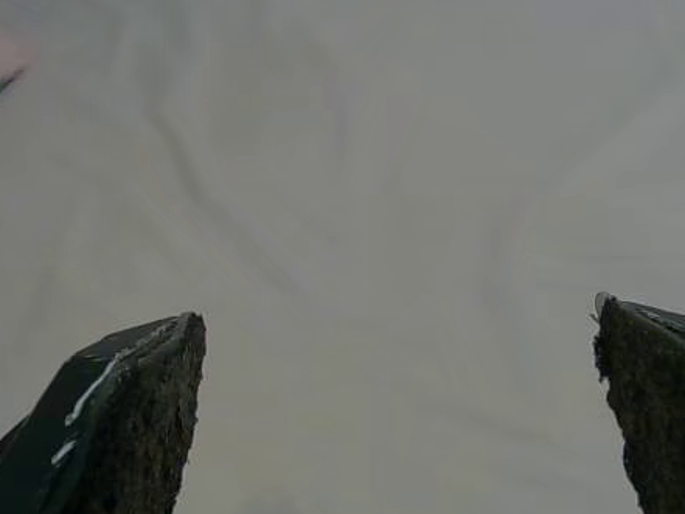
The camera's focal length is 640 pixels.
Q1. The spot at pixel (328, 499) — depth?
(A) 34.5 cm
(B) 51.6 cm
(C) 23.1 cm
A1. A

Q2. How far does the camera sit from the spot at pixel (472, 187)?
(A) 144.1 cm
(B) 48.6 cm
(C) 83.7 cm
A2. B

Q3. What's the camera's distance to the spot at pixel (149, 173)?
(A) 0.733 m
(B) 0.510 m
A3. B

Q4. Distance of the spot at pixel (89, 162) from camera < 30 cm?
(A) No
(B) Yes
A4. A

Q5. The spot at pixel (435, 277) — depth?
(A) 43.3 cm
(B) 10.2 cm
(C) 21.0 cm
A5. A

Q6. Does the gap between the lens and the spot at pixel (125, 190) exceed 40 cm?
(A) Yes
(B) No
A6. A

